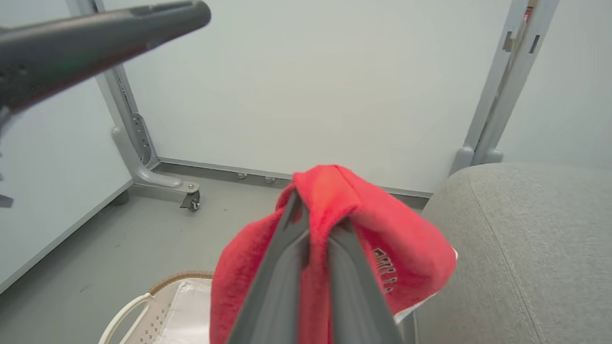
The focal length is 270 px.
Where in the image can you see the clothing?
(409, 245)

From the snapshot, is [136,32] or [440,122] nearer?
[136,32]

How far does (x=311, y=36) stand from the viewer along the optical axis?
602mm

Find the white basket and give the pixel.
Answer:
(127, 322)

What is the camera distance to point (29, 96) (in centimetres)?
8.9

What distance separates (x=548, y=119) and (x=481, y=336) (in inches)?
22.72

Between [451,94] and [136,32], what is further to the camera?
[451,94]

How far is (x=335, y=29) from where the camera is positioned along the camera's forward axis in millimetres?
585

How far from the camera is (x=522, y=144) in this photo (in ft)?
2.064

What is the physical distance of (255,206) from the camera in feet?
2.725

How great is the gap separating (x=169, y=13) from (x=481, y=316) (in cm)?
34.8

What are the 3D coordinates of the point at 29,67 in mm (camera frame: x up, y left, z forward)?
(36, 95, 86)

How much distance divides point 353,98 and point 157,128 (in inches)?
24.55

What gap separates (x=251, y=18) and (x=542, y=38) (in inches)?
24.20

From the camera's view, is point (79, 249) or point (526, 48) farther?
point (79, 249)

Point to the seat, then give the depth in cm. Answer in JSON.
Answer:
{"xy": [545, 245], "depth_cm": 26.9}

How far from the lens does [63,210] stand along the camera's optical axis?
0.614 m

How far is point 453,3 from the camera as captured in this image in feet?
1.685

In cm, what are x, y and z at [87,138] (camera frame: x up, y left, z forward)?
(8.4, 54.3, 64.7)

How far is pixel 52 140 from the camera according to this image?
570 millimetres
